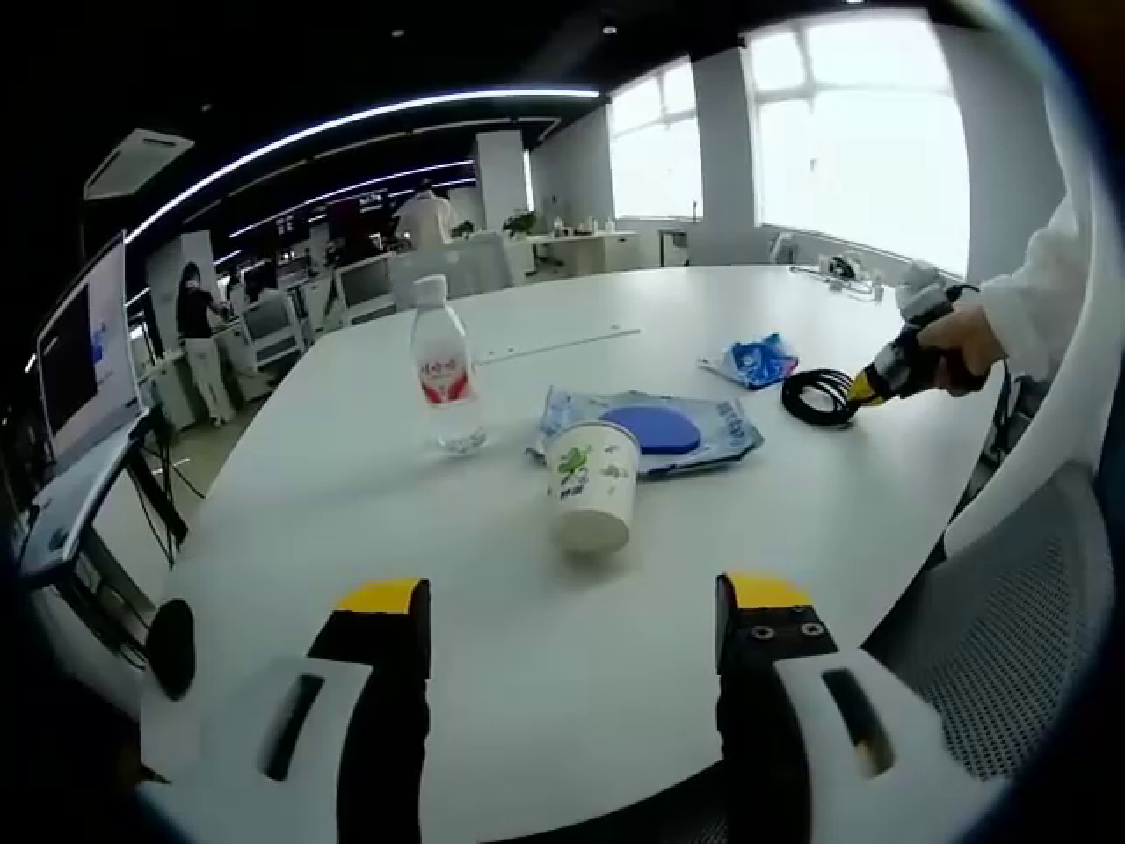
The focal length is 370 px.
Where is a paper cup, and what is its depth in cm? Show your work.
Pixel: (591, 458)
Edge pixels: (593, 422), (593, 552)
Apparent size = 552 - 422 = 130 px
Physical size: about 9.4 cm
Depth = focal length * physical size / apparent size = 370 * 9.4 / 130 = 26.8 cm
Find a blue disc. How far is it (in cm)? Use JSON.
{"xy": [665, 431], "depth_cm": 35.5}
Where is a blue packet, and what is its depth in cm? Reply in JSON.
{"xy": [756, 364], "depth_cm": 46.8}
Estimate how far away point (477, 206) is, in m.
5.335
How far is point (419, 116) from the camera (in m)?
3.430
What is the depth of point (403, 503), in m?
0.307
